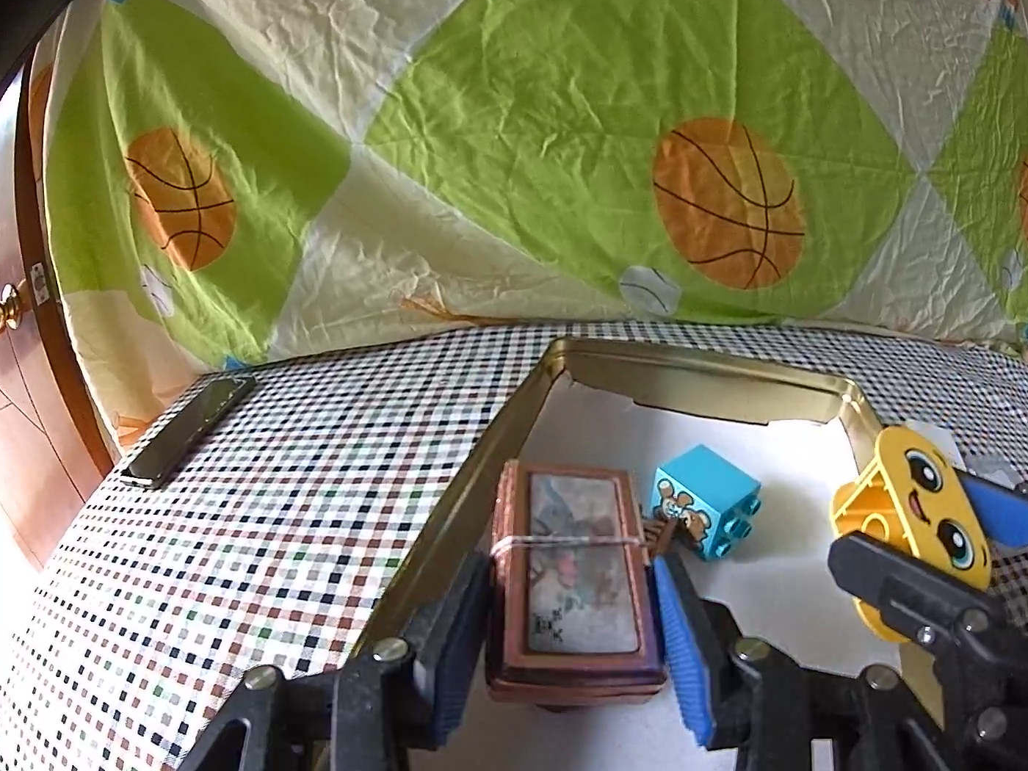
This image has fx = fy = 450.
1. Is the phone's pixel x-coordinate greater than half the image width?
no
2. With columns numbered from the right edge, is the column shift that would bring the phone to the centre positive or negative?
negative
